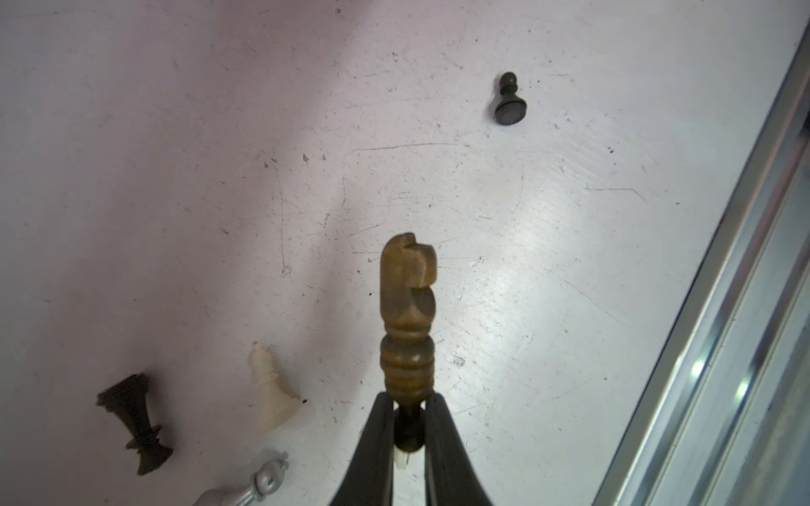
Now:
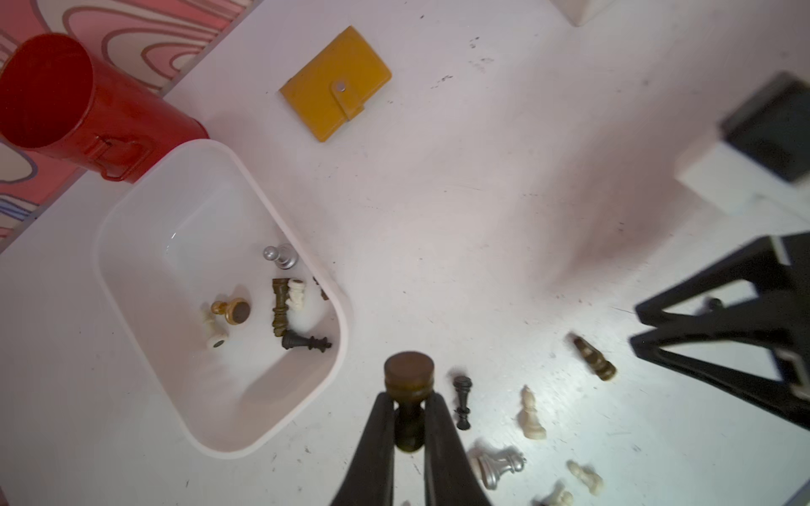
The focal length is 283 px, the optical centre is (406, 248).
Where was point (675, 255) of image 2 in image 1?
[434, 26]
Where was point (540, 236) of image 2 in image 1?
[201, 66]
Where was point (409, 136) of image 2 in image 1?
out of view
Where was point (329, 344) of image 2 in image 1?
out of view
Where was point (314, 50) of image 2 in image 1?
out of view
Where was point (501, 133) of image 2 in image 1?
out of view
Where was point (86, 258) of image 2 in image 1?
out of view
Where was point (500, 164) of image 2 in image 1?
out of view
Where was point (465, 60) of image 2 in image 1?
out of view
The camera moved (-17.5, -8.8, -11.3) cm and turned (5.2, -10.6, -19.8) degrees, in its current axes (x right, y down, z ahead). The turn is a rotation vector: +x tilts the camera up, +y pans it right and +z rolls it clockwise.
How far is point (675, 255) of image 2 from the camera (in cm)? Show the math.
Match in image 1: (434, 26)
Lens distortion: small, but non-square pixels can throw off triangulation
Depth by eye ≈ 26.5 cm
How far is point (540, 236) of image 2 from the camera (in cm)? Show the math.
Match in image 1: (201, 66)
Lens distortion: small, but non-square pixels can throw off triangulation
Depth by eye ≈ 27.9 cm
